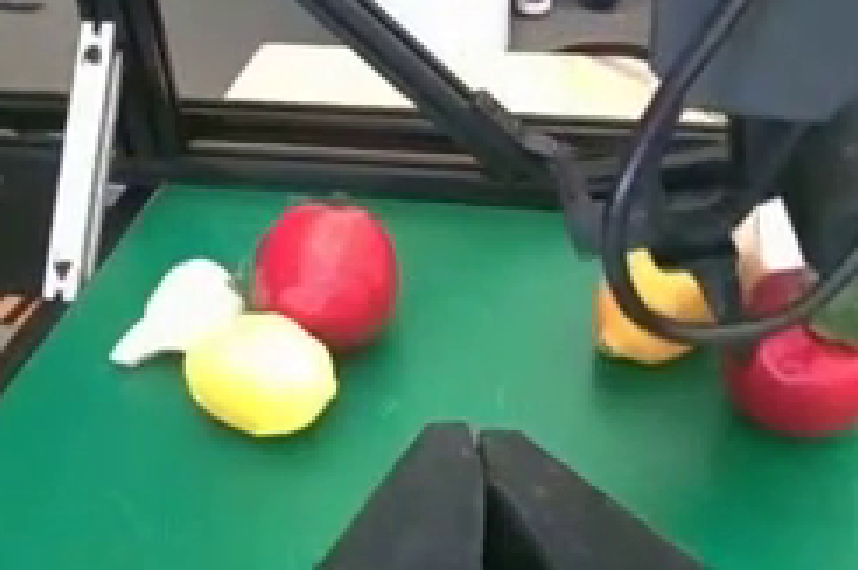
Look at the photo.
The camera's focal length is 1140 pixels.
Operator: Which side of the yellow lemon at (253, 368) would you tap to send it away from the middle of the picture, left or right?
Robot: right
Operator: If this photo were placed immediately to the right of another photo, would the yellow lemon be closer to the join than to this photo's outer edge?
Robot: yes
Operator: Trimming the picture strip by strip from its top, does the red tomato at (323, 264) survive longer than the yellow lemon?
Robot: no
